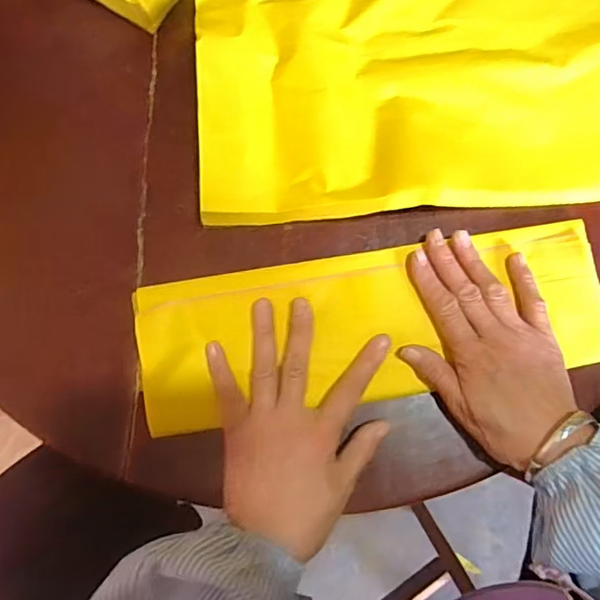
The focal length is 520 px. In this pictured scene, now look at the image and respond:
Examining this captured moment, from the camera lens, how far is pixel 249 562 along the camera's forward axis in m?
0.318

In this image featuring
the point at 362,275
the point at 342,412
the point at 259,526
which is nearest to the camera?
the point at 259,526

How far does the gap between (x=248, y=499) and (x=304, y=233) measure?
20.6 cm

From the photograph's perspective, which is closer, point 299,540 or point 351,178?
point 299,540

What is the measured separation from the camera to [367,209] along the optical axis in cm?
39.9

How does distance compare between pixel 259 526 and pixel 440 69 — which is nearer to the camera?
pixel 259 526

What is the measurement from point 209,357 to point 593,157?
339mm

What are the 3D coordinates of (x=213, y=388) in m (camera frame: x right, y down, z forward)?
(-0.065, 0.067, 0.395)

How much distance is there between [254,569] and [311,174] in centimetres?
27.6

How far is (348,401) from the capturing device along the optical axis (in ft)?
1.248

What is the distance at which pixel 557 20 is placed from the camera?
0.422m

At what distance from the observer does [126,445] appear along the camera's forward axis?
40.0cm

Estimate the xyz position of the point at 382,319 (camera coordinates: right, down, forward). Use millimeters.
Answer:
(66, 15, 408)

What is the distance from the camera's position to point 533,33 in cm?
42.3

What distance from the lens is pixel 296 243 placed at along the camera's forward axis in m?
0.426

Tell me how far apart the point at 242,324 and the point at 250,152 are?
134mm

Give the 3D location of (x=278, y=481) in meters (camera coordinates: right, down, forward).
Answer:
(-0.014, 0.123, 0.353)

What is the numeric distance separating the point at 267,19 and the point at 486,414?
1.146 feet

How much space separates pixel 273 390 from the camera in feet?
1.258

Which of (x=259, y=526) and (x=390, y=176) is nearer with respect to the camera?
(x=259, y=526)

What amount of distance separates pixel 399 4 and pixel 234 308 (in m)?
0.290

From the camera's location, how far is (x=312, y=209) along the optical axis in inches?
15.86

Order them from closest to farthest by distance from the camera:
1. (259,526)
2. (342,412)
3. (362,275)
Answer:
(259,526), (342,412), (362,275)
